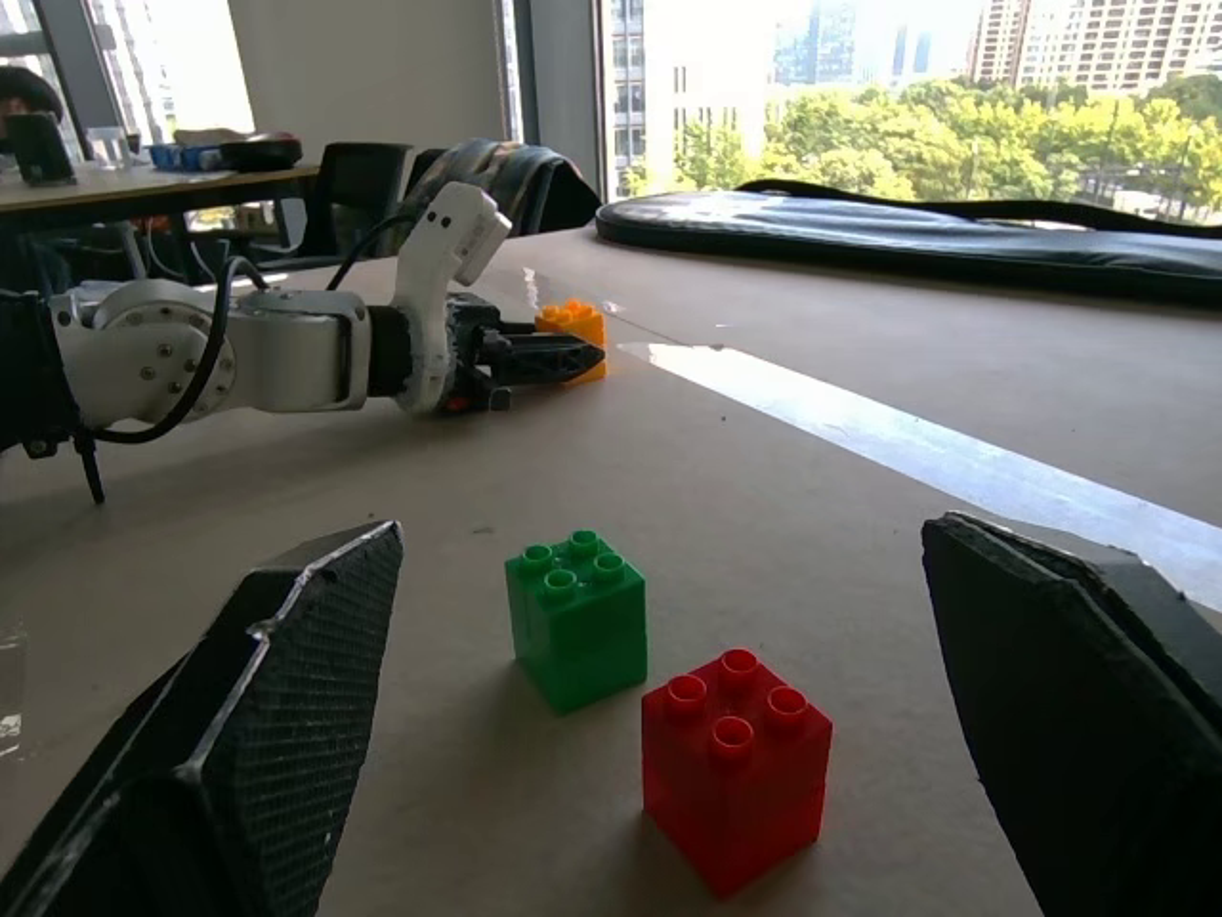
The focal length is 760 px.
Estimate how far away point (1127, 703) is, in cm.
6.1
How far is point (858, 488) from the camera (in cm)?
32.7
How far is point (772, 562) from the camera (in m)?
0.282
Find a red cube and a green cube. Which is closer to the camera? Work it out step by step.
Red cube: pixel (736, 746), depth ≈ 15.6 cm
Green cube: pixel (575, 593), depth ≈ 21.4 cm
Depths: 15.6 < 21.4
Closer: red cube
